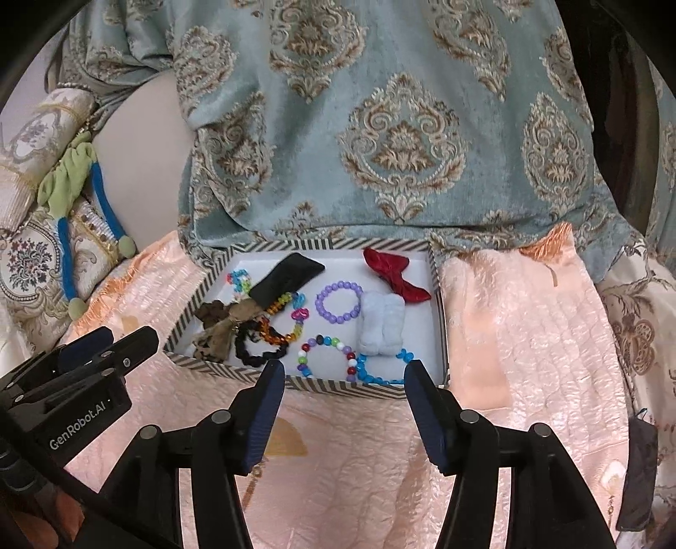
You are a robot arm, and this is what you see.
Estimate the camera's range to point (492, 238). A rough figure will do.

Looks like 14 in.

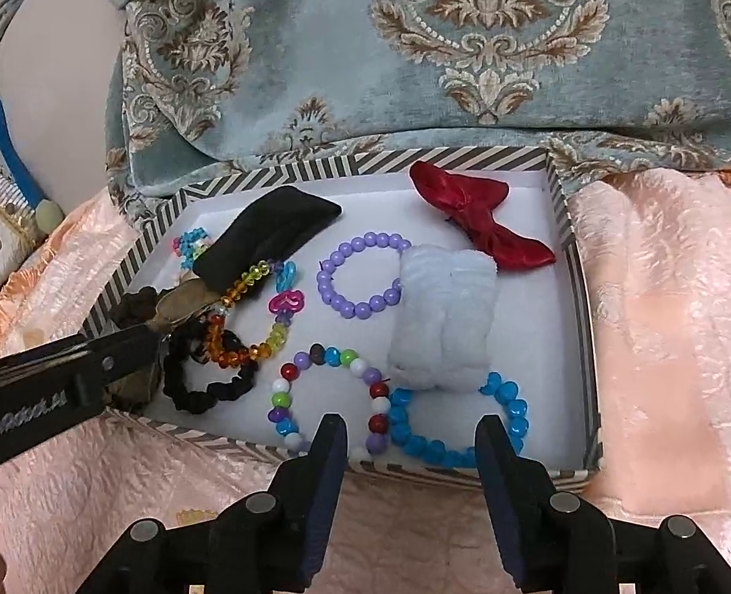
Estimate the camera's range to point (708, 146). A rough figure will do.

Looks like 9 in.

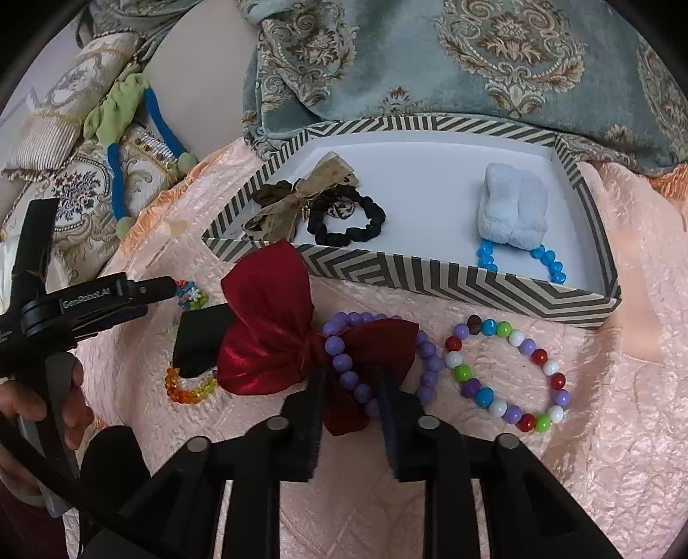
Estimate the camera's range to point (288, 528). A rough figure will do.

Looks like 4 in.

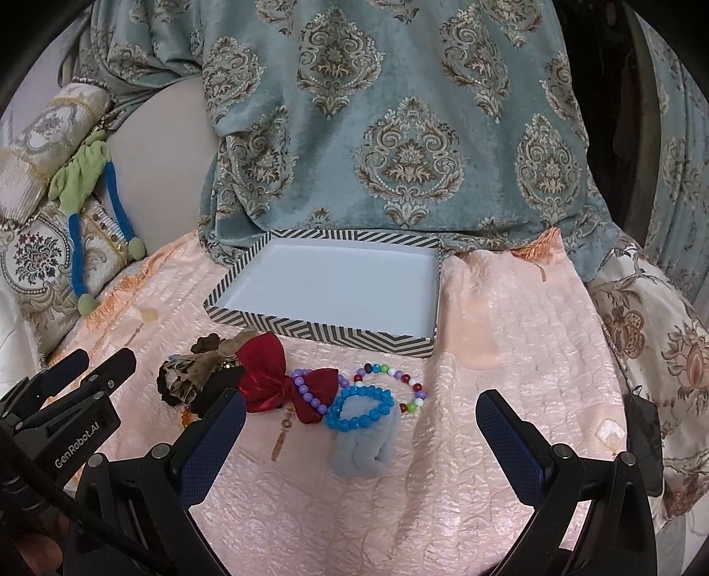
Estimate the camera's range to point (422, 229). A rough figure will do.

Looks like 19 in.

